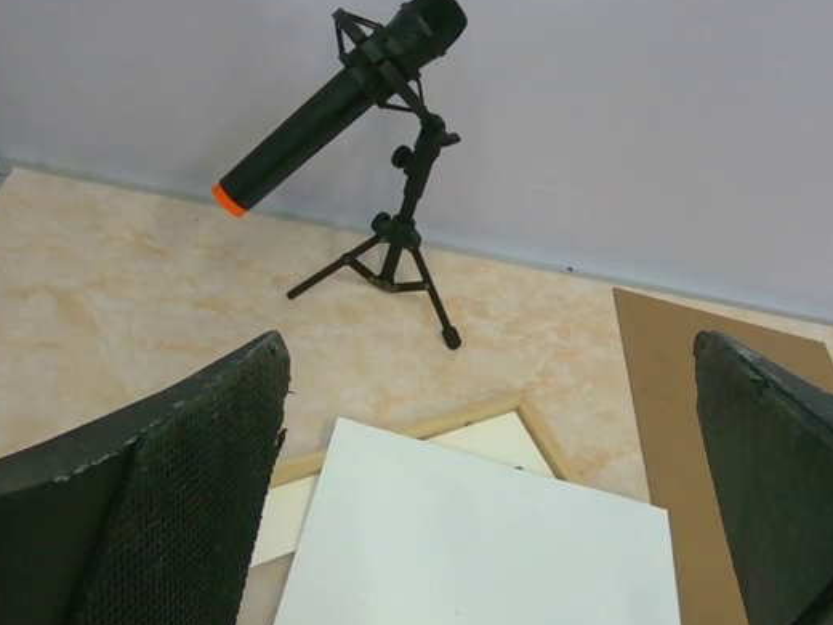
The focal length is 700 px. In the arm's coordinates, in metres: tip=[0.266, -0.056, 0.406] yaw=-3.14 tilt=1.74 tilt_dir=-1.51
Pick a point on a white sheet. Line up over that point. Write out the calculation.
White sheet: pixel (458, 548)
Going straight down, the gripper lands: below the image
Offset right in the image ≈ 0.106 m
Offset up in the image ≈ 0.166 m
Image right, in the arm's axes = (cos(yaw), sin(yaw)) = (cos(-3.14), sin(-3.14)) = (-1.000, -0.002)
Image up, in the arm's axes = (-sin(yaw), cos(yaw)) = (0.002, -1.000)
Move = offset right × image right + offset up × image up = 0.106 × (-1.000, -0.002) + 0.166 × (0.002, -1.000) = (-0.106, -0.166) m
New position = tip + move = (0.266, -0.056) + (-0.106, -0.166) = (0.160, -0.222) m
Distance to move = √((-0.106)² + (-0.166)²) = 0.197 m
Lined up already (within 0.02 m)? 0.197 ≥ 0.02, so no
